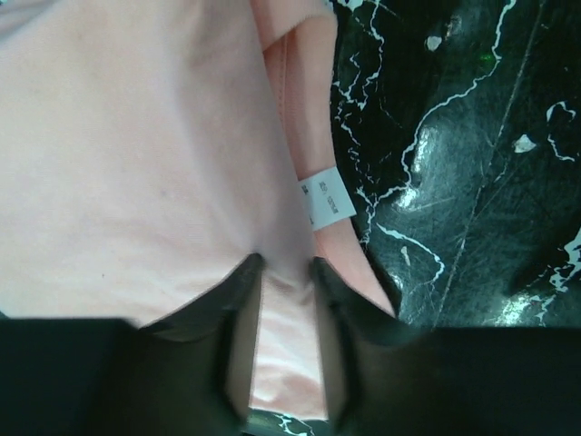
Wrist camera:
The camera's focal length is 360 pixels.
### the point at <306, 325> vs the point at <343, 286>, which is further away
point at <306, 325>

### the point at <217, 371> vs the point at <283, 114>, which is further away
point at <283, 114>

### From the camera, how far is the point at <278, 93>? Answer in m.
0.127

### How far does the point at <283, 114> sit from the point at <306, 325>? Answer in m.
0.095

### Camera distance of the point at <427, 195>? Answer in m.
0.145

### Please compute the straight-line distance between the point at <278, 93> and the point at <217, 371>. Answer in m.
0.094

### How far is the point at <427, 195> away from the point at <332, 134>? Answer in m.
0.046

